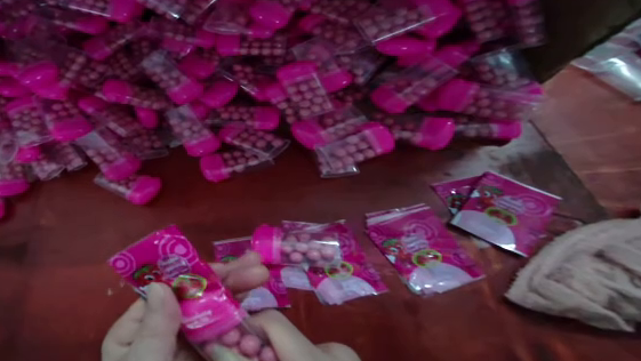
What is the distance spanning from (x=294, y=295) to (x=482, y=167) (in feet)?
0.71

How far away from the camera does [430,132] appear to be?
355 mm

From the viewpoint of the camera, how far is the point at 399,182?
36.8 cm

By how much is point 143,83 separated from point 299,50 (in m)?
0.17

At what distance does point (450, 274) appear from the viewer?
336 mm

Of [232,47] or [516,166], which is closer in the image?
[232,47]

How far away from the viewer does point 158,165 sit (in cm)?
35.1

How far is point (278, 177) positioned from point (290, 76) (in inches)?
5.05

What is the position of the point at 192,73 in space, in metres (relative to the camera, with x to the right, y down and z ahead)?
(-0.116, -0.135, 0.317)

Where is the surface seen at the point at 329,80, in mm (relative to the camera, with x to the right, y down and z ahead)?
(11, -124, 347)

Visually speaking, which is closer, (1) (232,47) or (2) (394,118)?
(1) (232,47)

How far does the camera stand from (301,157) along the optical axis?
0.36 meters

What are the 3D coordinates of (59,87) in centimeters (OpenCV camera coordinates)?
(-23.3, -10.8, 26.8)

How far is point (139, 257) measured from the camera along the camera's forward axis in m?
0.19

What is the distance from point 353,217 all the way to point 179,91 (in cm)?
21.9

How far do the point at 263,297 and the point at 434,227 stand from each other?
0.509 ft

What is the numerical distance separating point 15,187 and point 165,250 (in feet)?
0.93

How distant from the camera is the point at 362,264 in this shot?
33.5cm

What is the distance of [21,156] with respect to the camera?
0.969ft

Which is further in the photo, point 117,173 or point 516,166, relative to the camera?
point 516,166

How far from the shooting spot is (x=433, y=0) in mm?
299
